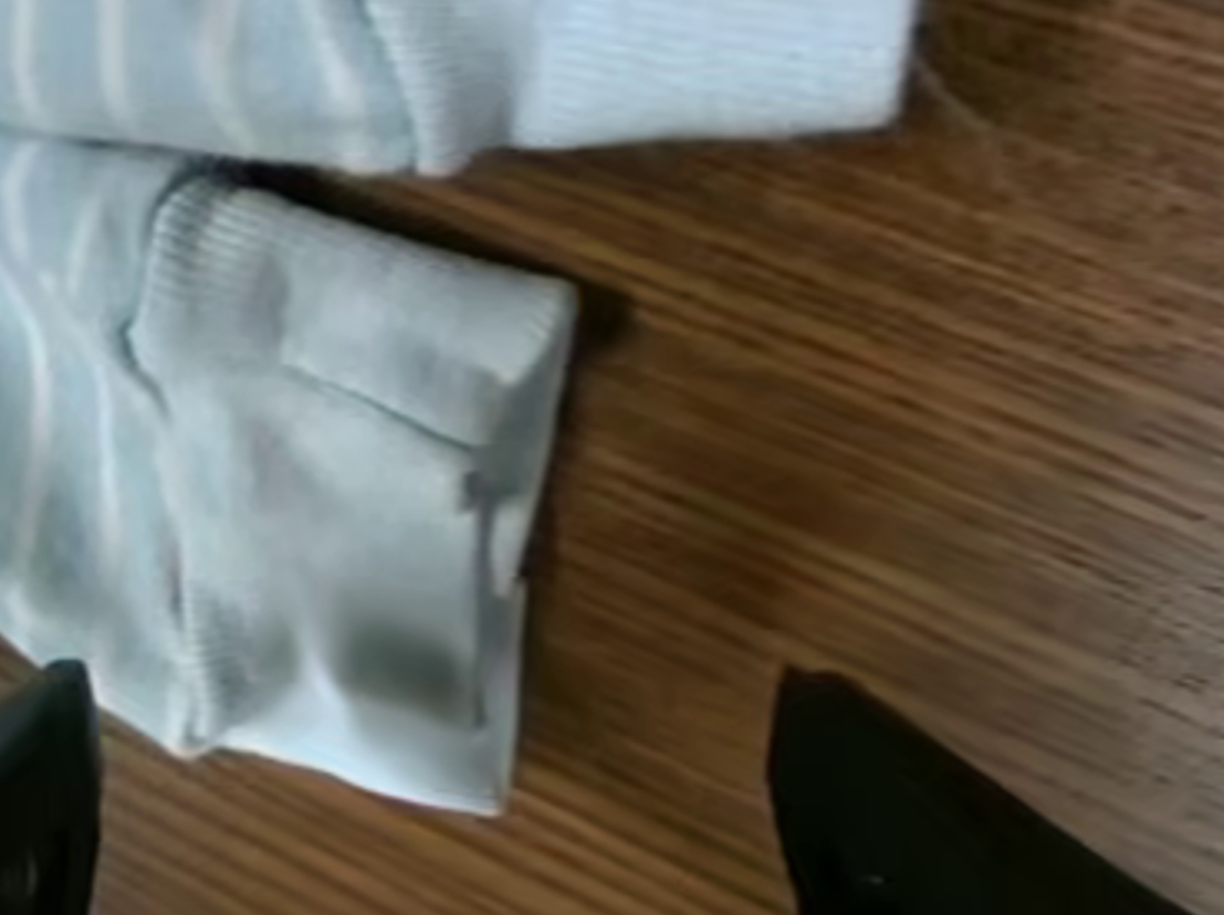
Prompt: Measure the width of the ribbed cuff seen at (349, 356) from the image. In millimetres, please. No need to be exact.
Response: In reality, the ribbed cuff seen at (349, 356) is 37 mm wide.

